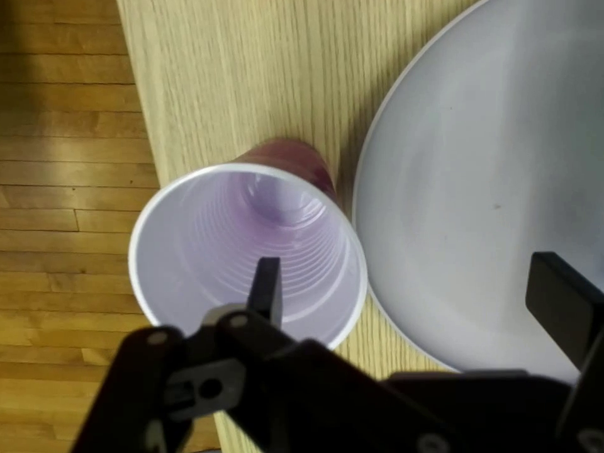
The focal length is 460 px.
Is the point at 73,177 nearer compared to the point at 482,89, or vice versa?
the point at 482,89

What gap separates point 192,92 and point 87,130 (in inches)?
36.45

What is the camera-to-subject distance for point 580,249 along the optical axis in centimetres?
29.0

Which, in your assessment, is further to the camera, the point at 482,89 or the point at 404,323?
the point at 404,323

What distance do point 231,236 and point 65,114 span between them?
3.292ft

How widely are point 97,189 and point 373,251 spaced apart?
100.2 cm

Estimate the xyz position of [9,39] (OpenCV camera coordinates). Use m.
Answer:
(-0.643, -0.411, 1.041)

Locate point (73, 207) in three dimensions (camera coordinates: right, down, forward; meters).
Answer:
(-0.564, -0.047, 1.161)

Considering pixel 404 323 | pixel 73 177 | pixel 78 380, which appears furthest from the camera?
pixel 78 380

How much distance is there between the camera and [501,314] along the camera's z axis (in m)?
0.31

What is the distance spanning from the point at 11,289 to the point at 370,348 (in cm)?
125.6

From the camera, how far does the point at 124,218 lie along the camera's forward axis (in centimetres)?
115.6

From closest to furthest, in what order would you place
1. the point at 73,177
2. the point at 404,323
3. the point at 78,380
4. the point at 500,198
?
1. the point at 500,198
2. the point at 404,323
3. the point at 73,177
4. the point at 78,380

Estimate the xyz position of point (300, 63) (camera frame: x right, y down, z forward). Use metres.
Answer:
(-0.001, -0.094, 0.267)

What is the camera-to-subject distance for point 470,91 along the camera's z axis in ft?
0.85

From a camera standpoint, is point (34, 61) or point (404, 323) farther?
point (34, 61)

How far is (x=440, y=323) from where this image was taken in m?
0.32

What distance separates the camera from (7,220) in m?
1.20

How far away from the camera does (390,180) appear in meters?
0.28

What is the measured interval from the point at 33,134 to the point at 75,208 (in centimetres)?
19.4

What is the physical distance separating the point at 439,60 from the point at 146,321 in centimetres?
118.0

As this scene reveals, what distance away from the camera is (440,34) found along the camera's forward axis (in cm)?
24.7

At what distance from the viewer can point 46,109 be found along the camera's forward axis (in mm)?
1082
